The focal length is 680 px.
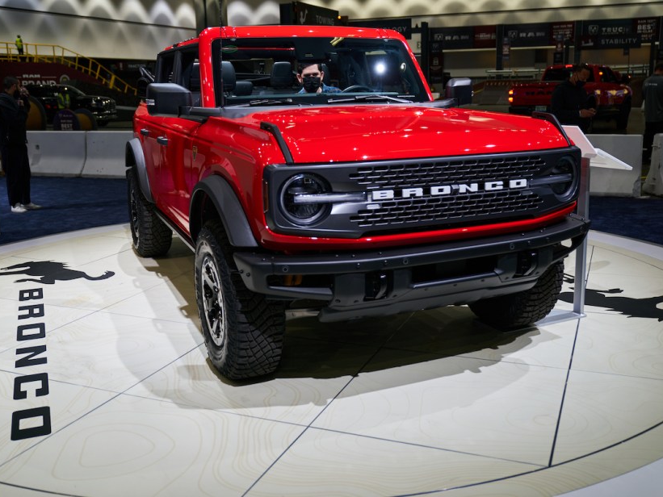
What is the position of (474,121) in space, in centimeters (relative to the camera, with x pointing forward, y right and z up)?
(354, 74, 66)

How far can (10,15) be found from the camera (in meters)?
29.5

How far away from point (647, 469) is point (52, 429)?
2.50 meters

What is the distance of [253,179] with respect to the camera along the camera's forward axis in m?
3.01

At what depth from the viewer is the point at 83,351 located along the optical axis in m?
3.99

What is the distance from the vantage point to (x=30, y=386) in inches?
139

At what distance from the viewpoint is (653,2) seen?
3128 centimetres

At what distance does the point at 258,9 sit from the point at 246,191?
35.9m

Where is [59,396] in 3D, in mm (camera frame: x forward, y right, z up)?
(3383, -1359, -740)

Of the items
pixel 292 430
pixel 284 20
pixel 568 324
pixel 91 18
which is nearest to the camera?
pixel 292 430

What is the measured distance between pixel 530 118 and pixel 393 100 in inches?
35.2

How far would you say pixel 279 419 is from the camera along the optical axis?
3.11 metres

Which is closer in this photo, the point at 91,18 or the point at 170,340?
the point at 170,340

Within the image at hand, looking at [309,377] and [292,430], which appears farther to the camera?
[309,377]

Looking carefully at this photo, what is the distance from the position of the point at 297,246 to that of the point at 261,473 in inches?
37.7

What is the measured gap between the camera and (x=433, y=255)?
3.02 metres

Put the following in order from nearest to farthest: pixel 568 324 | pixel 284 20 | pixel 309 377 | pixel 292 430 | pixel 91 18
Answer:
1. pixel 292 430
2. pixel 309 377
3. pixel 568 324
4. pixel 284 20
5. pixel 91 18

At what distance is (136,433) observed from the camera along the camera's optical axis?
300cm

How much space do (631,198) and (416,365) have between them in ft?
21.4

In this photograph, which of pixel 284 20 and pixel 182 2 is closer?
pixel 284 20

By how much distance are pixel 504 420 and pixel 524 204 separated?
105cm

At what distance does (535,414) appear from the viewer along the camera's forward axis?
3112 mm

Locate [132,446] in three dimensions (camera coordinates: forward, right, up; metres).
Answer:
(2.89, -0.85, -0.84)
